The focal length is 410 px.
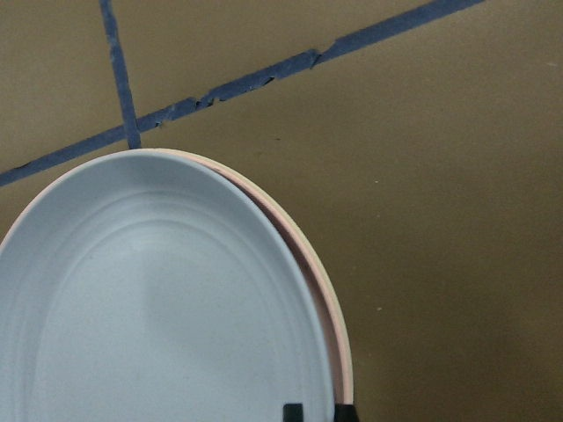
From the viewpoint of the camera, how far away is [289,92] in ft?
0.771

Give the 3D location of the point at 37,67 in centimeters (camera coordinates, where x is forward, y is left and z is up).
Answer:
(30.2, 18.3, 10.6)

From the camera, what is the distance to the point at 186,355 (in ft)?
0.653

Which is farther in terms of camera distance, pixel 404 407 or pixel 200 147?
pixel 200 147

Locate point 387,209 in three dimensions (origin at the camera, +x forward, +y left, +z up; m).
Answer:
(0.215, -0.055, 0.000)

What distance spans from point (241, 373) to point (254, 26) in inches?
7.64

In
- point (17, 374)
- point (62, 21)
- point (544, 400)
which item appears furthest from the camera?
point (62, 21)

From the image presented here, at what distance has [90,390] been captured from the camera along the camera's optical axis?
21.5cm

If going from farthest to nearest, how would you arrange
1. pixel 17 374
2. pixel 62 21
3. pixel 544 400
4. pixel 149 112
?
pixel 62 21 > pixel 149 112 > pixel 17 374 > pixel 544 400

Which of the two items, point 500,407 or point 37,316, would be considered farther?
point 37,316

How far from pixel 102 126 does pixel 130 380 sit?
167mm

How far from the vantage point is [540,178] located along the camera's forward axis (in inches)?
7.57

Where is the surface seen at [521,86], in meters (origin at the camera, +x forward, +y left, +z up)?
(0.197, -0.116, 0.060)

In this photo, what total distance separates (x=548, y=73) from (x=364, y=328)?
0.154m

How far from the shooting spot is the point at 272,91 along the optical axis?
23.8cm

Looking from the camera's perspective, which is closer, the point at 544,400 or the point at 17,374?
the point at 544,400

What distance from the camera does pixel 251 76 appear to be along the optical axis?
0.798 feet

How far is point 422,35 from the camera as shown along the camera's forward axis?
21.3cm

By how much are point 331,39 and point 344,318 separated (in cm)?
15.5

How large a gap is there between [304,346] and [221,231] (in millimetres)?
65

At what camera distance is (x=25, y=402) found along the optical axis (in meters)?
0.222

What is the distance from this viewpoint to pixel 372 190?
0.218m

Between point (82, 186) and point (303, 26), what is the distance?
15.0 centimetres
